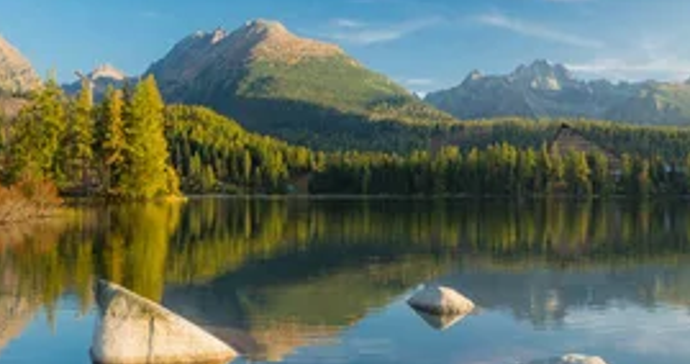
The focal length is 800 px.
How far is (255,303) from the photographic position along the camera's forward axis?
973 inches

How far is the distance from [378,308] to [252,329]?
4.72 m

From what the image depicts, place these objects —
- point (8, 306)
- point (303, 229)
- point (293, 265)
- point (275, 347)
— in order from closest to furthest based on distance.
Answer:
point (275, 347)
point (8, 306)
point (293, 265)
point (303, 229)

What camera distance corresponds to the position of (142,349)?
16.2 metres

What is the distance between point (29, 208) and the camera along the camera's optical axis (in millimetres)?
66059

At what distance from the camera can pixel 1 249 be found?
40.0 m

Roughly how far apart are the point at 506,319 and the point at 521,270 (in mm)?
12964

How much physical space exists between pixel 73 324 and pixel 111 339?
5.24 meters

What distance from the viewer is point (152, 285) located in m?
28.5

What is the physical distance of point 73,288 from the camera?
2739 cm

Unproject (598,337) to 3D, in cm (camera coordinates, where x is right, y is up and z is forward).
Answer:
(620, -381, 1937)

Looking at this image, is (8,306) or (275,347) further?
(8,306)

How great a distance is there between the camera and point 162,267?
34.1 m

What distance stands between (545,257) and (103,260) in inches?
848

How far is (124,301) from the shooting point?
1677 cm

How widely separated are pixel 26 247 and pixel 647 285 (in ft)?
99.0

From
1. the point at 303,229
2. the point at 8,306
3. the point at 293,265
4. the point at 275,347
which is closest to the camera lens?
the point at 275,347

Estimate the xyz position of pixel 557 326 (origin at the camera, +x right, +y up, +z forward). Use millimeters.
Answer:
(5610, -3834, 20907)

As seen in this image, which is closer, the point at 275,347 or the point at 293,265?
the point at 275,347

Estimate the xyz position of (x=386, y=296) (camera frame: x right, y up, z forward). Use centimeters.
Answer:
(136, -378, 2627)

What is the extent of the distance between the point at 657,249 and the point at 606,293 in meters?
20.5

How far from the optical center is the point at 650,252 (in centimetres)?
4381
